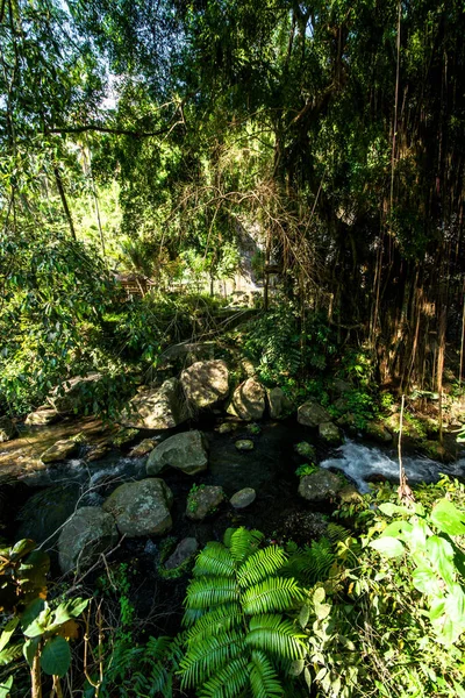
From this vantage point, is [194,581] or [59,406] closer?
[194,581]

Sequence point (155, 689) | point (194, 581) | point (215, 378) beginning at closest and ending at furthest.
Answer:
1. point (155, 689)
2. point (194, 581)
3. point (215, 378)

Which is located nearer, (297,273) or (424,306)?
(424,306)

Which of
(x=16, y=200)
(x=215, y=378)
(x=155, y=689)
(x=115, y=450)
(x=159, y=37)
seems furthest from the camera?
(x=215, y=378)

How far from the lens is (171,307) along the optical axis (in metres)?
5.98

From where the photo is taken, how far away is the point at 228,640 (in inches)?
58.6

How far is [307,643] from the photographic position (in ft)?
4.14

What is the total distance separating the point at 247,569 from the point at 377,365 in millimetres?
4731

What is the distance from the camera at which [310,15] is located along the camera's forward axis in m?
3.39

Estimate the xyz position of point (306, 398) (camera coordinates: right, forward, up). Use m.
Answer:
(1.50, 5.68, -1.00)

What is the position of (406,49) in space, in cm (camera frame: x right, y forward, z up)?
(192, 309, 331)

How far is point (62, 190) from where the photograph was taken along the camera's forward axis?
4.36 metres

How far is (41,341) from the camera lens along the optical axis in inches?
78.2

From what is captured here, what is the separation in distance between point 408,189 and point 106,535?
5.54 meters

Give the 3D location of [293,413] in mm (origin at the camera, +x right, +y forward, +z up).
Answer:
(1204, 5527, -1273)

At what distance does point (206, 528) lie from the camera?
3240mm

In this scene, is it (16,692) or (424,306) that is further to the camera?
(424,306)

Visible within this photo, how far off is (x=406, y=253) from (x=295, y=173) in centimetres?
233

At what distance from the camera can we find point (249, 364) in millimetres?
6320

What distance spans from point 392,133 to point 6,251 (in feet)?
14.7

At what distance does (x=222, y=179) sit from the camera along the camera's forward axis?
4.80 meters

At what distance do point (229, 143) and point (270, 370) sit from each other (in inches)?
161

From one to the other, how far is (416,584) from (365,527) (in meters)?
1.49
